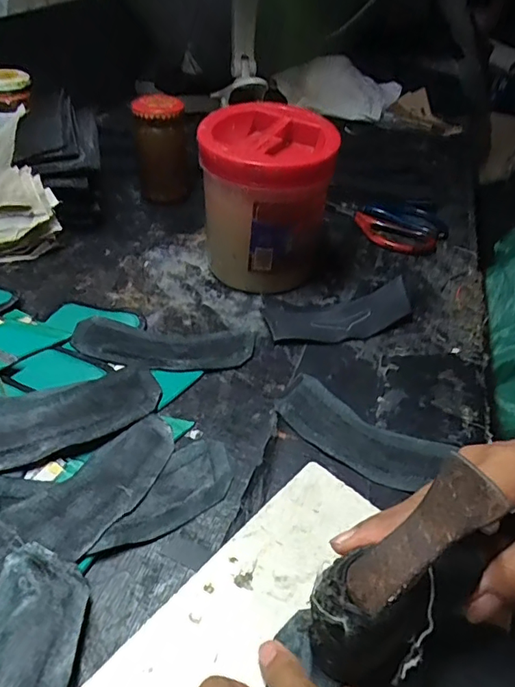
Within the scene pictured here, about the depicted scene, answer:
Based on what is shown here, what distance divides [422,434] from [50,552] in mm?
254

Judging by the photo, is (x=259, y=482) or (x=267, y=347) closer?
(x=259, y=482)

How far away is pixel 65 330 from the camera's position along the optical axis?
1.344 feet

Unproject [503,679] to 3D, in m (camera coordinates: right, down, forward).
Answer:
(0.114, 0.156, 0.228)

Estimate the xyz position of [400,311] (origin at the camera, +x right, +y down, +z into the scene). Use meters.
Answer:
(0.129, -0.029, 0.445)

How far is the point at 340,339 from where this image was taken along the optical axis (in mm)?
432

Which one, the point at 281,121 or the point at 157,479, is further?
the point at 281,121

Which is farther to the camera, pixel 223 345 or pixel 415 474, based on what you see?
pixel 223 345

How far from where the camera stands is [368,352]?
1.389 ft

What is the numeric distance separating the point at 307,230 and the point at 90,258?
23.0cm

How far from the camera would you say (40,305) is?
44.5 centimetres

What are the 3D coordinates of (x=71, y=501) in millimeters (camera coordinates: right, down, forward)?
(-110, 94, 291)

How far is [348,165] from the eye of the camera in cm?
72.2

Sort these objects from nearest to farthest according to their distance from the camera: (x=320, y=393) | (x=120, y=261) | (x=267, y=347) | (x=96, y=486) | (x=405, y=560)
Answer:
(x=405, y=560) < (x=96, y=486) < (x=320, y=393) < (x=267, y=347) < (x=120, y=261)

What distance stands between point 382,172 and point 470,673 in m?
0.636

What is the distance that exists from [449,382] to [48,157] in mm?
426

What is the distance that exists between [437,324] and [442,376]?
7.0 cm

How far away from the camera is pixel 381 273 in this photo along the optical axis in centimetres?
51.4

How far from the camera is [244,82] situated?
2.472ft

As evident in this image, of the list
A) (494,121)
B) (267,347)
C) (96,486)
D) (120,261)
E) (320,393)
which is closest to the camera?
(96,486)

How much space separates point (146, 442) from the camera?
0.333m

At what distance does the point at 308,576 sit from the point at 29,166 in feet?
1.460

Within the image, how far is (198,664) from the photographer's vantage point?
0.225 metres
